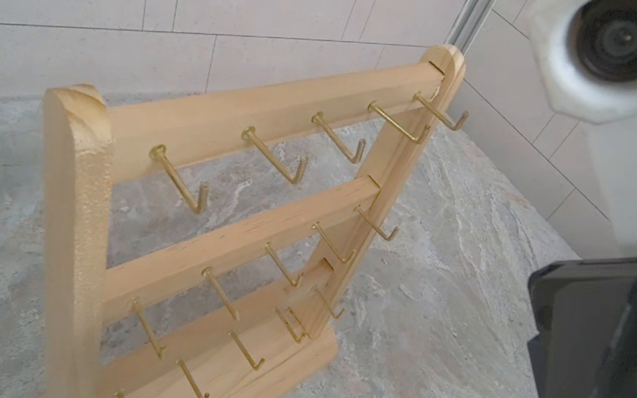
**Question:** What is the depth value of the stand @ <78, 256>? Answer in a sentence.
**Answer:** The camera is separated from the stand @ <78, 256> by 17.5 cm.

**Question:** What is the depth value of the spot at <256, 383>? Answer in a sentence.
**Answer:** The camera is separated from the spot at <256, 383> by 39.4 cm.

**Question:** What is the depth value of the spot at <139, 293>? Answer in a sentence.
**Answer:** The camera is separated from the spot at <139, 293> by 22.9 cm.

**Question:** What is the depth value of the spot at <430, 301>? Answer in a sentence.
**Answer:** The camera is separated from the spot at <430, 301> by 53.2 cm.

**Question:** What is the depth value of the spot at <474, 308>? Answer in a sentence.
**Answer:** The camera is separated from the spot at <474, 308> by 54.8 cm.

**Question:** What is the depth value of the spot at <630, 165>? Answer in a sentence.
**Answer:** The camera is separated from the spot at <630, 165> by 12.7 cm.

